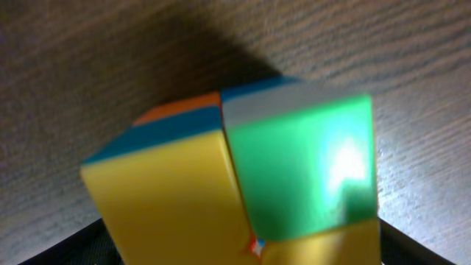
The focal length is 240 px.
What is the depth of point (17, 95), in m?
0.080
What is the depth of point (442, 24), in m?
0.084
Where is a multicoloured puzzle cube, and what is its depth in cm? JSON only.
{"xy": [232, 181], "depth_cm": 4.1}
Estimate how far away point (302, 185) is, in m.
0.042
